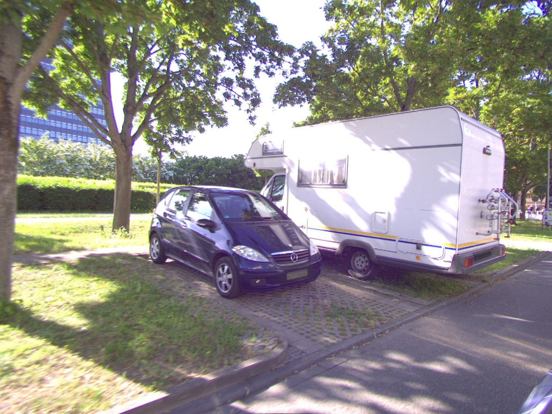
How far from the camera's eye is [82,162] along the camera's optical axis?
3687 cm

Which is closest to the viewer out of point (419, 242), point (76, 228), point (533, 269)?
point (419, 242)

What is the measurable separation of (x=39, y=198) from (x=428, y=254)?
1936cm

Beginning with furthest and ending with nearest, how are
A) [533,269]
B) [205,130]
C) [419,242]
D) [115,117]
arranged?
1. [205,130]
2. [115,117]
3. [533,269]
4. [419,242]

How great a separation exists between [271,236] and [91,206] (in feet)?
72.3

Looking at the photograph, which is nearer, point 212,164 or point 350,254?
point 350,254

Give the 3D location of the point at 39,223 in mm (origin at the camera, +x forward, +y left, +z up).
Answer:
(11819, 8009, -537)

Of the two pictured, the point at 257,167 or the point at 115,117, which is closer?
the point at 257,167

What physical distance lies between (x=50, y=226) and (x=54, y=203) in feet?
27.1

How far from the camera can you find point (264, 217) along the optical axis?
5.72 m

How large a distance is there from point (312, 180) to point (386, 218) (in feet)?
6.41

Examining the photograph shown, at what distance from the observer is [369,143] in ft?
20.3

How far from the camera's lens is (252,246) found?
5020 millimetres

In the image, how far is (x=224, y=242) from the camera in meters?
5.13

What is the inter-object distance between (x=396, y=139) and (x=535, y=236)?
47.7 feet

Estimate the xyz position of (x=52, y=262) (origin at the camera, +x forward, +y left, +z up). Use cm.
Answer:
(627, 402, -96)

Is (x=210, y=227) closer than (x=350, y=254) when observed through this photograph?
Yes

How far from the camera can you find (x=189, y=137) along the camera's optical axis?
19392 millimetres

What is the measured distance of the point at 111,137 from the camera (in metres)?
10.5

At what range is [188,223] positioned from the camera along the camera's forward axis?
239 inches

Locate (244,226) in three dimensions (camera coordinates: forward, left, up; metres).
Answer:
(5.29, 0.48, -0.30)

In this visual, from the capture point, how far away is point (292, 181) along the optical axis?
767 centimetres

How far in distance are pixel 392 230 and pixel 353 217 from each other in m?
0.83
